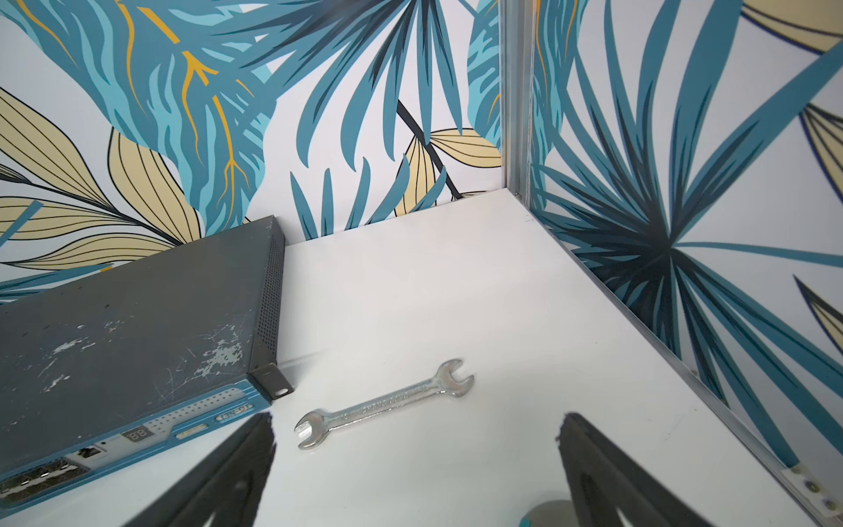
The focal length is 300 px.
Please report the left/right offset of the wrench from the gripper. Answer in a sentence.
That's 3.0 inches to the left.
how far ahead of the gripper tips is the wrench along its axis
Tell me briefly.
Roughly 3.9 inches.
